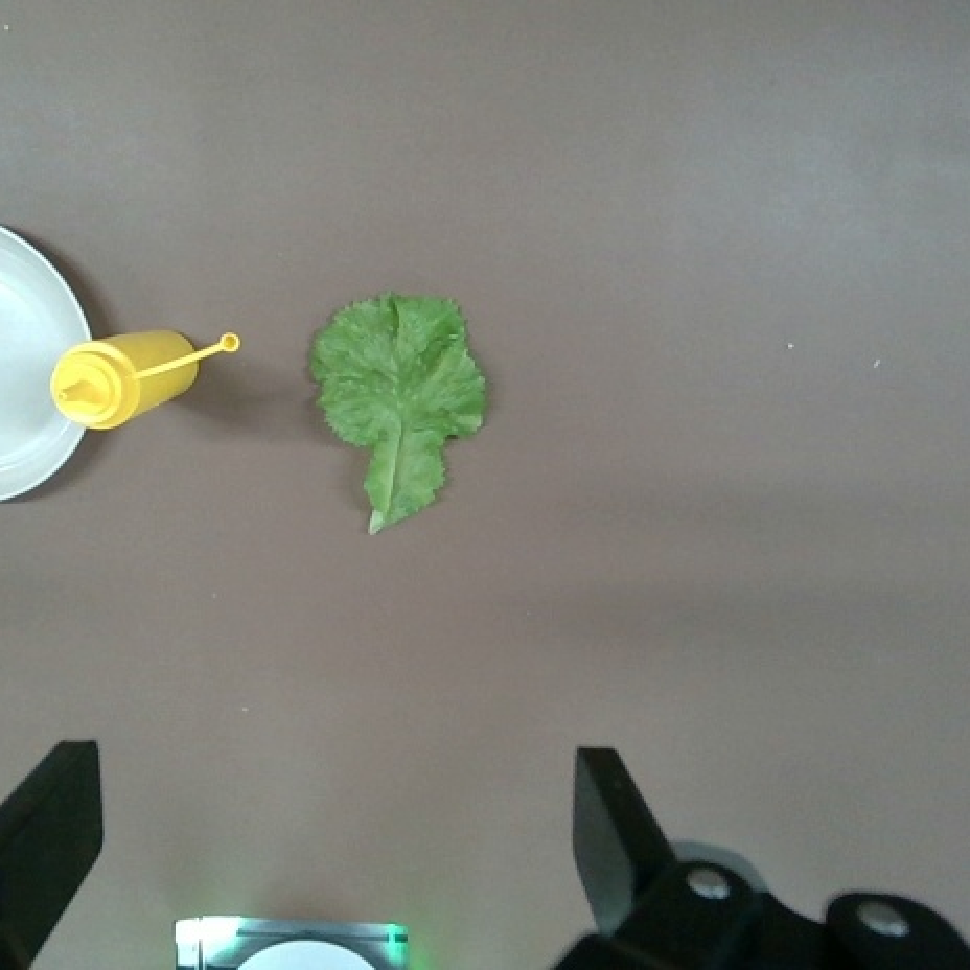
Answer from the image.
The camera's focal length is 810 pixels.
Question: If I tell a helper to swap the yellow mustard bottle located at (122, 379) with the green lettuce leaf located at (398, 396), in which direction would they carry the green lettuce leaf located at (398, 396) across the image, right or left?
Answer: Left.

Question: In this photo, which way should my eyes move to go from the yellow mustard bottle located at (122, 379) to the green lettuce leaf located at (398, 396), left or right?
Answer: Right.

